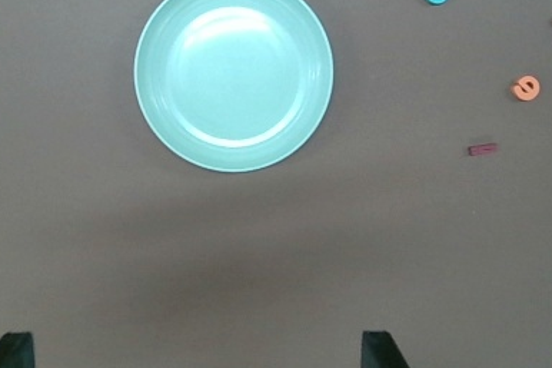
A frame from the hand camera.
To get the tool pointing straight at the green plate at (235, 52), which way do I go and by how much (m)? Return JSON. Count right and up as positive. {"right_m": 0.01, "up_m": 0.11}
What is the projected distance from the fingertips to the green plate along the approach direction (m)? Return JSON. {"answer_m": 0.41}
